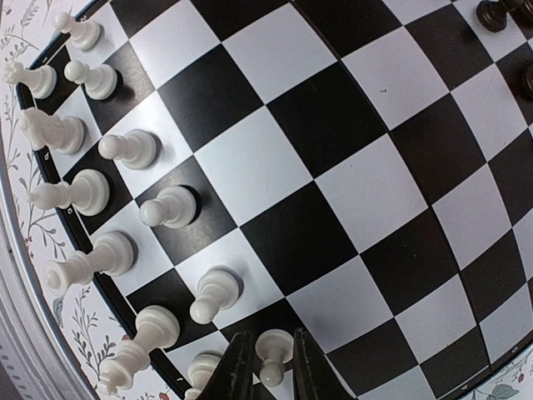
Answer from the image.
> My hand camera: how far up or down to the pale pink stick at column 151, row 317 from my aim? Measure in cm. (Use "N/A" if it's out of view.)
N/A
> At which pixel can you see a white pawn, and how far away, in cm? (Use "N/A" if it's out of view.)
column 273, row 358, 9.2 cm
